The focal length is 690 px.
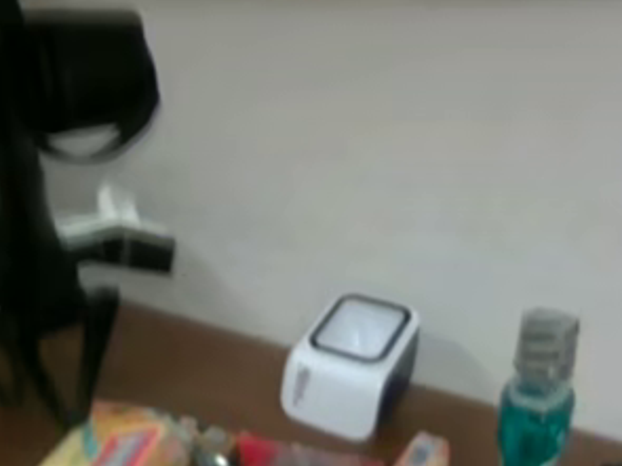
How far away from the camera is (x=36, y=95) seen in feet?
1.150

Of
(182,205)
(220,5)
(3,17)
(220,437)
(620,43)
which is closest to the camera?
(3,17)

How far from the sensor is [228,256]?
772 mm

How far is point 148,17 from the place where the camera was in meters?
0.750

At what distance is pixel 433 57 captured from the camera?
62.4 cm

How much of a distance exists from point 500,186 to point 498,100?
7.5 centimetres

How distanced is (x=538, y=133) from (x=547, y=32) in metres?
0.082

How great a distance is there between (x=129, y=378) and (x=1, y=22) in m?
0.414

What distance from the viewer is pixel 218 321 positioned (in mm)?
798

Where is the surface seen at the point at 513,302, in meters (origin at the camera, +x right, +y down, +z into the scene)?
(0.183, 0.064, 0.640)

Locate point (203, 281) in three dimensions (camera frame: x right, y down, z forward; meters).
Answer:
(-0.127, 0.057, 0.796)

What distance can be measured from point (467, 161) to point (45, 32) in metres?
0.399

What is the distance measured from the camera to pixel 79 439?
1.643 feet

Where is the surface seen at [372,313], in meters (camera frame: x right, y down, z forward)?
(0.055, 0.074, 0.639)

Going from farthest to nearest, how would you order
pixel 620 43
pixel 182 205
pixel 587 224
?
pixel 182 205 → pixel 587 224 → pixel 620 43

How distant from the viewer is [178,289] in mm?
815

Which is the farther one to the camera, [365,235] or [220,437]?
[365,235]

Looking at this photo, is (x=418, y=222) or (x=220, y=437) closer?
(x=220, y=437)

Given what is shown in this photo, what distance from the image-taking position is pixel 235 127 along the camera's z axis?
0.731m

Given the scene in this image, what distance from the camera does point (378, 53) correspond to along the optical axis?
0.645 meters

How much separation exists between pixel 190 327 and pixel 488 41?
1.444 ft

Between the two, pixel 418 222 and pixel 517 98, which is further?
pixel 418 222
